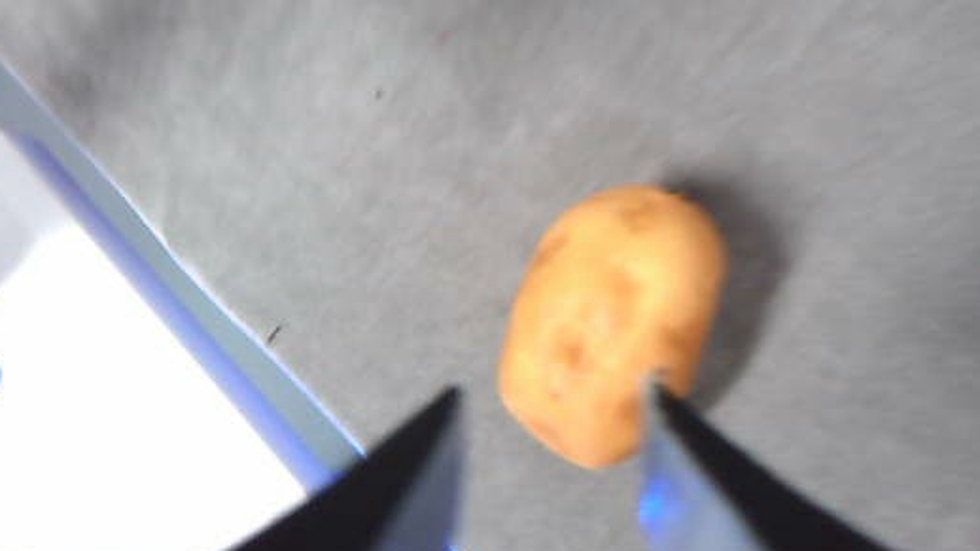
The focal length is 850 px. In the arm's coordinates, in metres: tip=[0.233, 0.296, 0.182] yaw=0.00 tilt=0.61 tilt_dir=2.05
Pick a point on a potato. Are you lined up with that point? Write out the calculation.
Potato: pixel (617, 298)
Spot straight below the gripper: (708, 392)
Gap right in the image ≈ -0.019 m
Gap up in the image ≈ 0.027 m
Image right, in the arm's axes = (cos(yaw), sin(yaw)) = (cos(0.00), sin(0.00)) = (1.000, 0.000)
Image up, in the arm's axes = (-sin(yaw), cos(yaw)) = (0.000, 1.000)
Move = gap right × image right + gap up × image up = -0.019 × (1.000, 0.000) + 0.027 × (0.000, 1.000) = (-0.019, 0.027) m
Target = tip + move = (0.233, 0.296) + (-0.019, 0.027) = (0.214, 0.323) m
Length of the move = √((-0.019)² + 0.027²) = 0.033 m
Lined up (within 0.02 m)? 0.033 ≥ 0.02, so no
